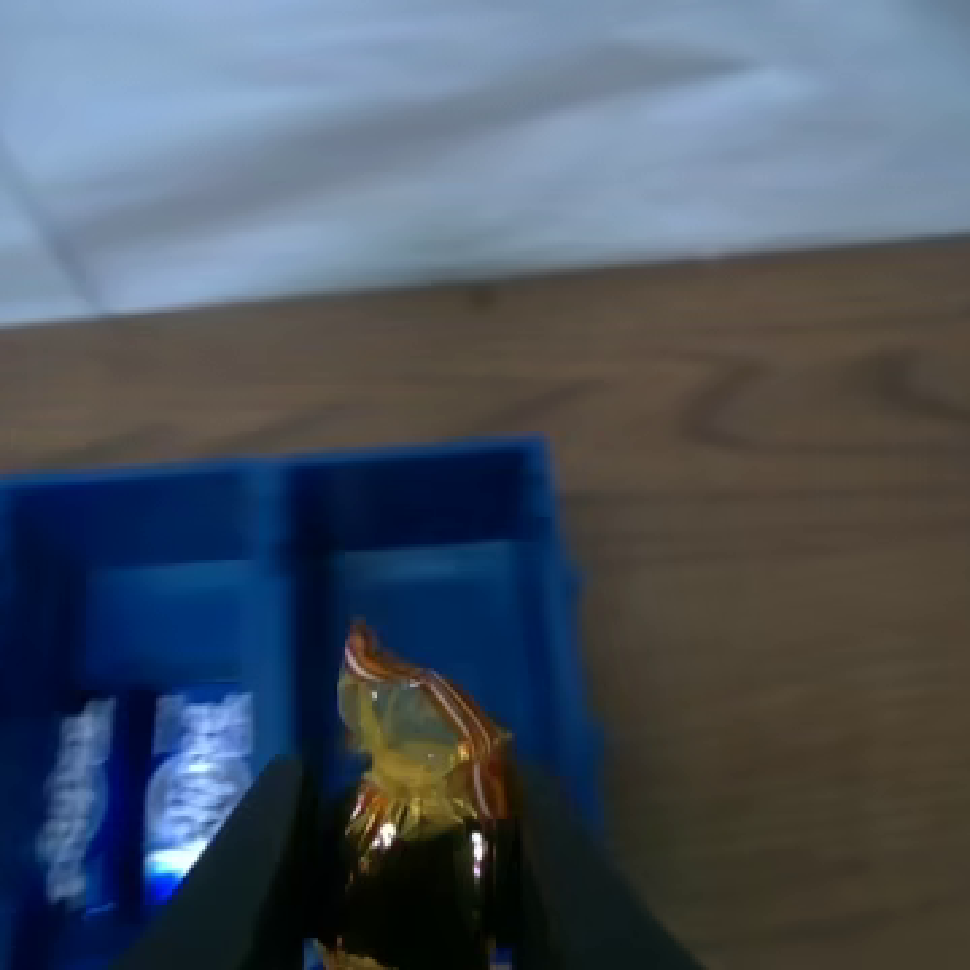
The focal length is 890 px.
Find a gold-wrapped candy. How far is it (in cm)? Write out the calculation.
Location: (410, 914)
Opposite edges: (354, 796), (507, 808)
Span in pixels = sqrt((507 - 354)**2 + (808 - 796)**2) = 153 px
Physical span ~ 1.4 cm
Distance = focal length * physical span / span in pixels = 890 * 1.4 / 153 = 8.1 cm
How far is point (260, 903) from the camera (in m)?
0.06
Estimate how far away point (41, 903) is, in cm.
29.9
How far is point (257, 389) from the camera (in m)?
0.42
